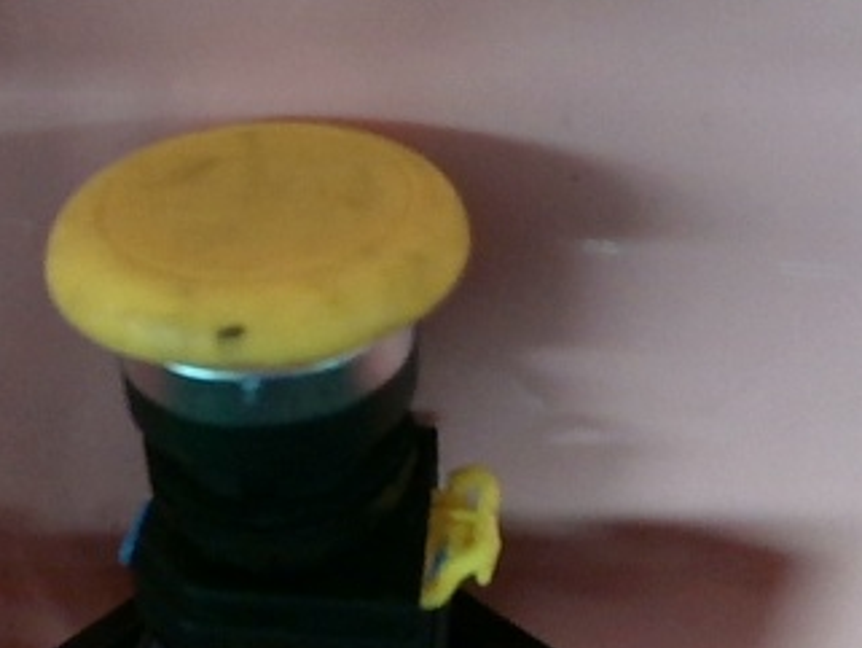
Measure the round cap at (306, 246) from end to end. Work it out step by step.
Real span ≈ 3.9 cm
Opposite edges: (49, 246), (468, 246)
Apparent span = 468 - 49 = 419 px
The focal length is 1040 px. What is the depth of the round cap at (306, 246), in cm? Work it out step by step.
Distance = focal length · real span / apparent span = 1040 · 3.9 / 419 = 9.7 cm
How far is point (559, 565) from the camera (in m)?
0.138
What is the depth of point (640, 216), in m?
0.116
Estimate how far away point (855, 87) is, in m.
0.108
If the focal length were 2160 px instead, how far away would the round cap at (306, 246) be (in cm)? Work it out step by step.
Distance = focal length · real span / apparent span = 2160 · 3.9 / 419 = 20.1 cm
